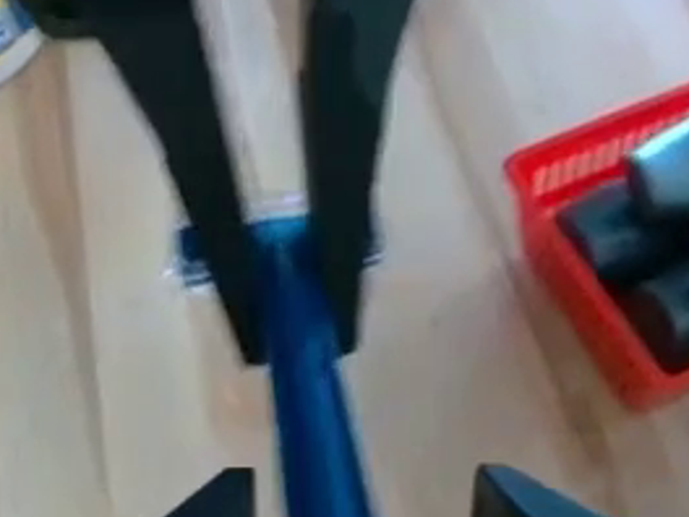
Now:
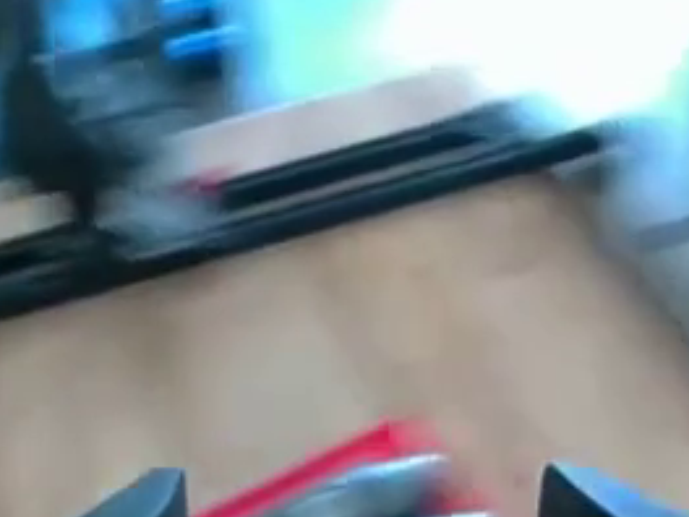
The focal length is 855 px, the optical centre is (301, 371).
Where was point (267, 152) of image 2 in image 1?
out of view
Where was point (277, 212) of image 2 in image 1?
out of view
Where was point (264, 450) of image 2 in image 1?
[575, 92]
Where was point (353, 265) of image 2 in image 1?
out of view
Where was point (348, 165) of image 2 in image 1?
out of view
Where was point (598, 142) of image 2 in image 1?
out of view
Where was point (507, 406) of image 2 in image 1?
out of view
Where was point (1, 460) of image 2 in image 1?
[229, 89]
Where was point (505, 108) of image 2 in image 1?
out of view
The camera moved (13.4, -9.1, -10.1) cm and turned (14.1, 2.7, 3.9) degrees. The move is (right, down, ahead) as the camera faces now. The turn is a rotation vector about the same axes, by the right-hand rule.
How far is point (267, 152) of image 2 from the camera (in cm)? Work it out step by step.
Same point in image 1: out of view, so can't triangulate
Depth by eye ~ 75.8 cm
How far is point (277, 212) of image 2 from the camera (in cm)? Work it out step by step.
Same point in image 1: out of view, so can't triangulate
Depth by eye ~ 69.1 cm
